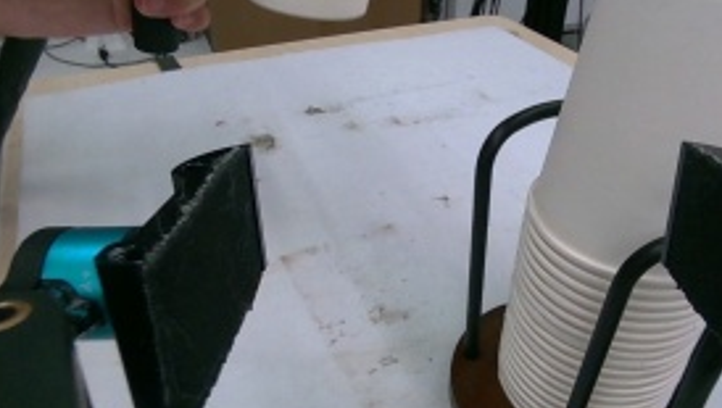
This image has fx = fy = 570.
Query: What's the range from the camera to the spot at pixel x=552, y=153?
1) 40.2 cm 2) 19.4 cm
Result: 2) 19.4 cm
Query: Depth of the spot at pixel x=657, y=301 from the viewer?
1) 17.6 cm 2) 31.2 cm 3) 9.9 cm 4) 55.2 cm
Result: 1) 17.6 cm
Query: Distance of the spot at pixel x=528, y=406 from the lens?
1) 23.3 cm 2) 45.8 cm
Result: 1) 23.3 cm
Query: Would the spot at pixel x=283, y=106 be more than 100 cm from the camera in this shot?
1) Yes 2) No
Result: 2) No
